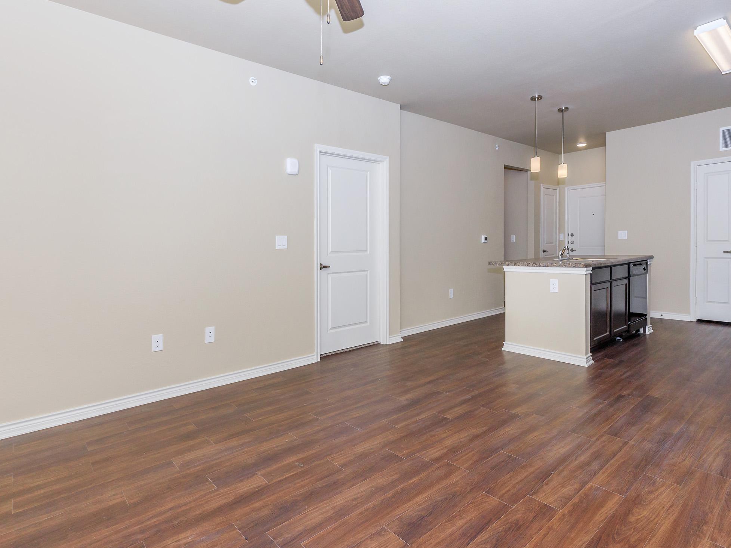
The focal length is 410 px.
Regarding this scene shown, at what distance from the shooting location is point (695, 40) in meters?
3.12

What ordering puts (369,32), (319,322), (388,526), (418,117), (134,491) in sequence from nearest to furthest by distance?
(388,526)
(134,491)
(369,32)
(319,322)
(418,117)

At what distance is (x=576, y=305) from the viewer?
11.9 feet

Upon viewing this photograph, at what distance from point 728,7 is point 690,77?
134cm

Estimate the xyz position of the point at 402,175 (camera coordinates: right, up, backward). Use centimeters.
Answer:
(46, 119, -496)

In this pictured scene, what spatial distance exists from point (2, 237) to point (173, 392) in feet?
4.86

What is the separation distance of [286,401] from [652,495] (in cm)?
227

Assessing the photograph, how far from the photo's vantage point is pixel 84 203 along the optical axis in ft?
9.65

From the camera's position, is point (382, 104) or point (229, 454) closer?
point (229, 454)

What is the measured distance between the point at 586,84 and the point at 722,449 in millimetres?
3468

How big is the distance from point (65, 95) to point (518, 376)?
3.88 meters

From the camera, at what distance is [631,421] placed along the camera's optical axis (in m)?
2.48

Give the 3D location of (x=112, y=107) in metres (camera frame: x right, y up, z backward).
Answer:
(-1.75, 1.17, -3.02)

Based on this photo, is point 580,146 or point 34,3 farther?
point 580,146

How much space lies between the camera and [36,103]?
9.11 ft

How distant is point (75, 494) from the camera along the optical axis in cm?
206

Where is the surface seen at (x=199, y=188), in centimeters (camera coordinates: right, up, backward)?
(-130, 68, -339)

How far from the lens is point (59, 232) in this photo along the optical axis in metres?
2.86

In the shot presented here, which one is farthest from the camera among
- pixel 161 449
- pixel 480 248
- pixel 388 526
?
pixel 480 248

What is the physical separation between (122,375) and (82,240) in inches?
38.5

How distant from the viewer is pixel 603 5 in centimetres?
268

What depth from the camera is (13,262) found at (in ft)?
8.95

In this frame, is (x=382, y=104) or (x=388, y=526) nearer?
(x=388, y=526)
